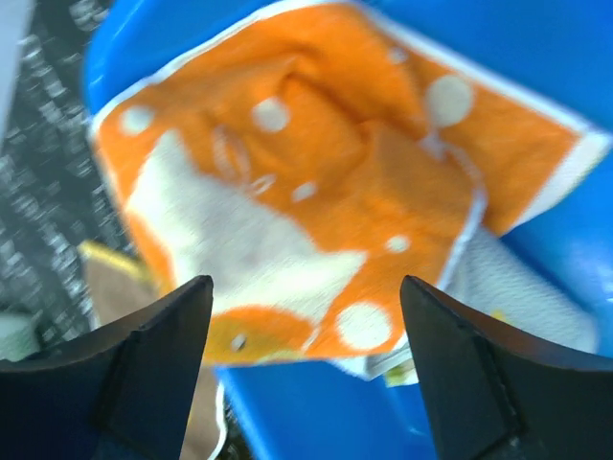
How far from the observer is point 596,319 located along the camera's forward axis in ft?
0.749

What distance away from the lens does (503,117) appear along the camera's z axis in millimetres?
220

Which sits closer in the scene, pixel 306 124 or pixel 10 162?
pixel 306 124

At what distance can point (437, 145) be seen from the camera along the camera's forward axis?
230 millimetres

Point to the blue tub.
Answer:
(516, 39)

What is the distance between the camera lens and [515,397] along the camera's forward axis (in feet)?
0.222

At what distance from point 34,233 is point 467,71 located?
1.972ft

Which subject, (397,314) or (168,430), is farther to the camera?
(397,314)

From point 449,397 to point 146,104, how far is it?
22.0 centimetres

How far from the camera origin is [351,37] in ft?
0.717

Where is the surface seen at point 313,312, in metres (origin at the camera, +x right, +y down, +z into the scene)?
(0.002, 0.046, 0.220)

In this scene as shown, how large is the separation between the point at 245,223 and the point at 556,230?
188 mm

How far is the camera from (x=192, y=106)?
223 mm

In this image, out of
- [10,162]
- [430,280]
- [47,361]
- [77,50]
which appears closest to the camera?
[47,361]

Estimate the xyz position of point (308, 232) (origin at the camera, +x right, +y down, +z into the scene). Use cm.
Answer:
(-0.1, -0.1, 21.9)

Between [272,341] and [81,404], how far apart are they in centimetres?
16.0

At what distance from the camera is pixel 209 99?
225 mm

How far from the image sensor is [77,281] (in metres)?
0.520
